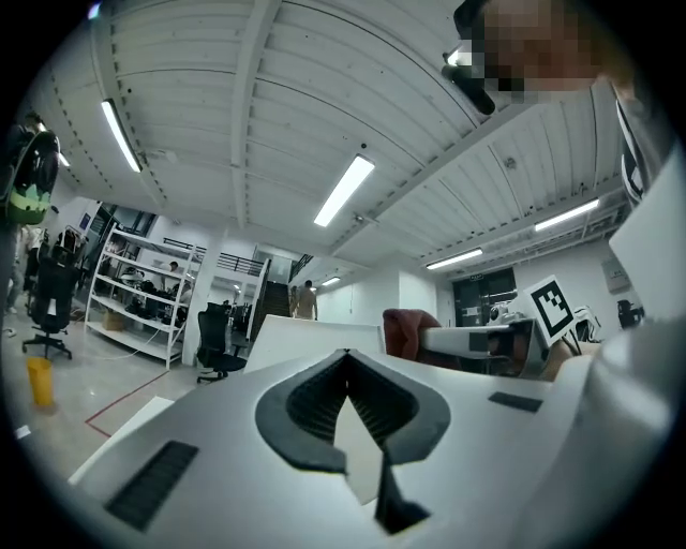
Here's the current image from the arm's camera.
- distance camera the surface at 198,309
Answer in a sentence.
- Its depth is about 2.20 m.
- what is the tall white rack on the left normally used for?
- storing things on shelves
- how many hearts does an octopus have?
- an octopus has three hearts.
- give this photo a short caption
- fisheye view of a busy workshop from a gripper
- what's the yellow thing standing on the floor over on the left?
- it looks like a yellow bin.
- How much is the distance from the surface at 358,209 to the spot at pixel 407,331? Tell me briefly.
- Estimated: 2.55 m.
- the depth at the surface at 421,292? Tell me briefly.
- 3.55 m.
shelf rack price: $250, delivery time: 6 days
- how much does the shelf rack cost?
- $250
